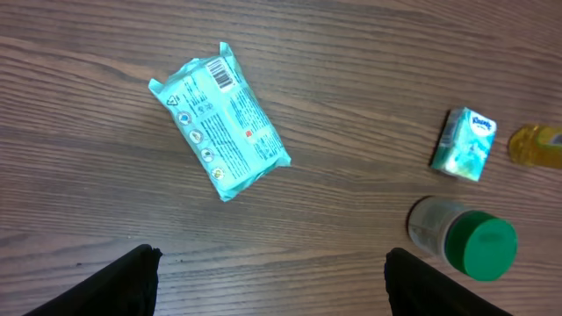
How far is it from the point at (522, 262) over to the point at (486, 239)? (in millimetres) 217 millimeters
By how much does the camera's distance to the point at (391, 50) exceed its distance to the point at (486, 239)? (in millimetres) 42 millimeters
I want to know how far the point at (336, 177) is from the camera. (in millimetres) 318 millimeters
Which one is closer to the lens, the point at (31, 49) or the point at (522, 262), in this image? the point at (31, 49)
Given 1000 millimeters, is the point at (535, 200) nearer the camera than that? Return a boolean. true
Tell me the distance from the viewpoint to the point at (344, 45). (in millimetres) 299 millimeters
